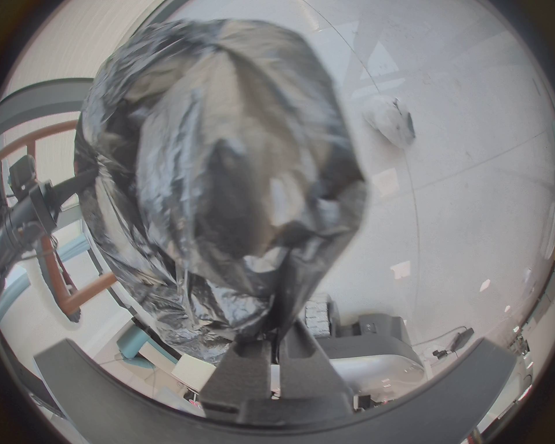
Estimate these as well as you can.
**Question:** Tell me how far into the scene pixel (317, 335) sits, measured from the camera. A rough figure will do.
**Answer:** 294 mm

**Question:** Distance from pixel (377, 344) to pixel (359, 107)? A rough figure will do.
**Answer:** 459 mm

**Question:** Find which of pixel (382, 101) and pixel (407, 189) lies farther from the camera.
**Answer:** pixel (407, 189)

**Question:** is pixel (391, 304) behind pixel (377, 344) depth-wise
**Answer:** yes

